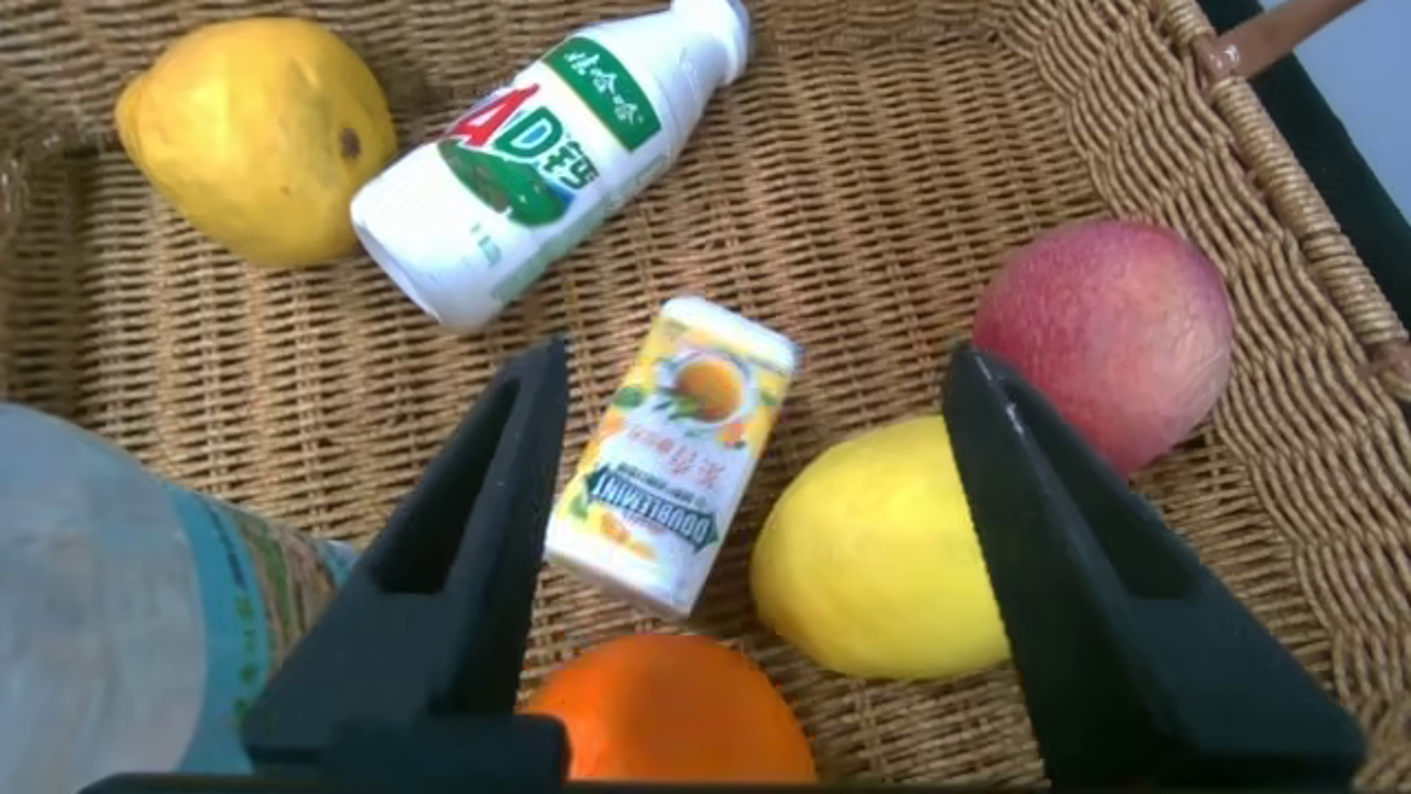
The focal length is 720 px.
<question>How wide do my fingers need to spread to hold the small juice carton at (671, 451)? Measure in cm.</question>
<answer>4.0cm</answer>
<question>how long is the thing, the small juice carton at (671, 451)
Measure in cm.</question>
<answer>8.1cm</answer>
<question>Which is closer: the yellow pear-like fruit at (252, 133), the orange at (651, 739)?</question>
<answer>the orange</answer>
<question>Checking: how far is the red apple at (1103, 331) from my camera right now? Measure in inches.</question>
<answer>7.2in</answer>
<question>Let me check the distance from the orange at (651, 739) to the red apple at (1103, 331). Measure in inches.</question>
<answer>5.8in</answer>
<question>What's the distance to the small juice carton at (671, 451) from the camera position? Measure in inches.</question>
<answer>7.2in</answer>
